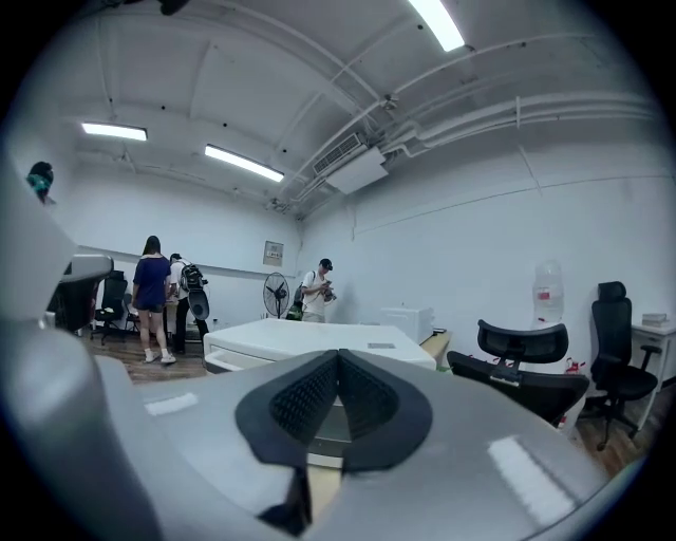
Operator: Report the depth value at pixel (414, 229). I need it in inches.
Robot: About 78.8 in
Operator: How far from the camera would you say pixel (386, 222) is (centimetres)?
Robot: About 235.3 cm
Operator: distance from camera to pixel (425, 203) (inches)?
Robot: About 75.1 in
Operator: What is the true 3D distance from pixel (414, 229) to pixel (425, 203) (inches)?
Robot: About 15.6 in
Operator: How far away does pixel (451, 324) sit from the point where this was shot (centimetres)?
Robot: About 151.3 cm
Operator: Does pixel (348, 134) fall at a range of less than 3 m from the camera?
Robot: Yep
